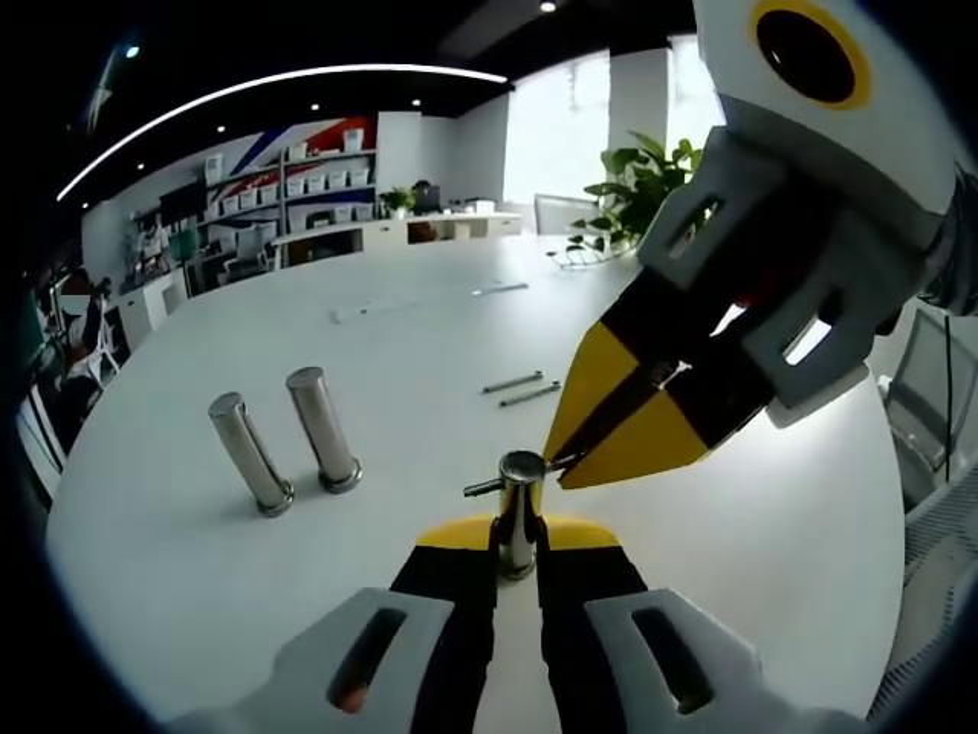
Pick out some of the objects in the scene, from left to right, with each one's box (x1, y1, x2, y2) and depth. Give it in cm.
white storage bin: [260, 184, 278, 205], 316.3 cm
white storage bin: [287, 176, 306, 197], 334.1 cm
white storage bin: [329, 170, 347, 190], 365.9 cm
white storage bin: [333, 205, 353, 223], 394.4 cm
white storage bin: [344, 128, 364, 153], 354.3 cm
white storage bin: [350, 168, 370, 187], 385.5 cm
white storage bin: [355, 203, 374, 222], 411.6 cm
green potted plant: [381, 188, 416, 219], 272.6 cm
gray mesh chair: [535, 194, 599, 235], 153.0 cm
green potted plant: [567, 132, 701, 254], 63.1 cm

